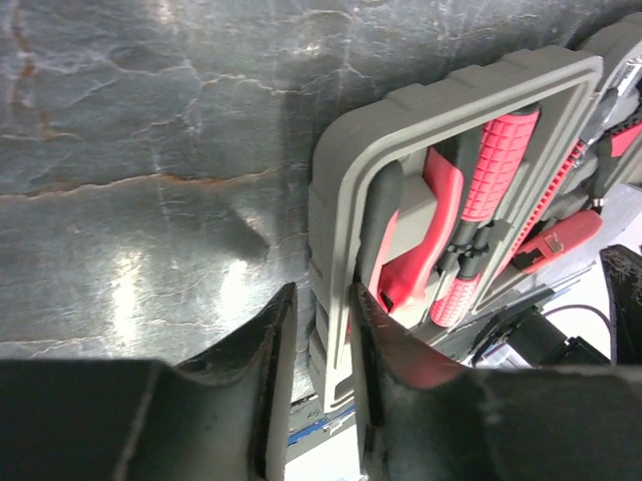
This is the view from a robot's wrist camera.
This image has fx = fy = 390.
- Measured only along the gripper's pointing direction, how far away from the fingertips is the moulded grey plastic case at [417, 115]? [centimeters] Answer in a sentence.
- The along-axis distance from the fingertips to the moulded grey plastic case at [417, 115] works out to 1.4 cm.
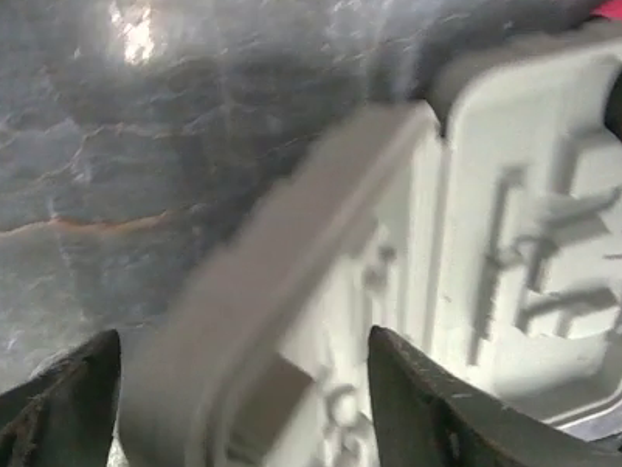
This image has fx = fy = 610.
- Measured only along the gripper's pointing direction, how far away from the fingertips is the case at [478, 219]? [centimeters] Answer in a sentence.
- The along-axis distance from the fingertips to the case at [478, 219] works out to 7.4 cm.
